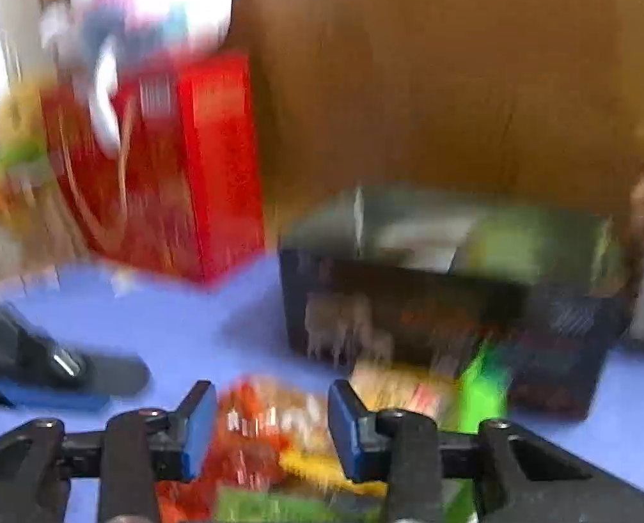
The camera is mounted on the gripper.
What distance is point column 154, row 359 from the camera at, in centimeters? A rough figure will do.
32cm
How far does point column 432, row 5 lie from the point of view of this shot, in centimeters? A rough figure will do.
34cm
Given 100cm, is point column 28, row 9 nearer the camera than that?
Yes
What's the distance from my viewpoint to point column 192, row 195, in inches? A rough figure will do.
15in
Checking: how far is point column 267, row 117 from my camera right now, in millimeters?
460mm
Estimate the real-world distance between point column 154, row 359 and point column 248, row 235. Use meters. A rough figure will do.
0.17m
